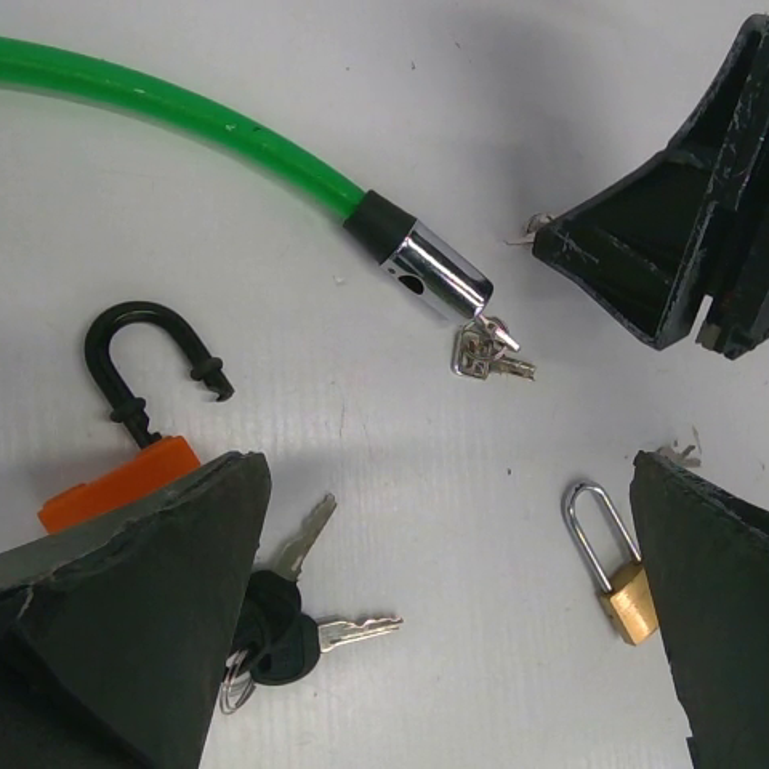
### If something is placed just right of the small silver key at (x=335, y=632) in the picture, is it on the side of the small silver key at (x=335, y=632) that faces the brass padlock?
yes

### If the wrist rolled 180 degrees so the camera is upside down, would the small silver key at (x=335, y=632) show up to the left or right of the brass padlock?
right

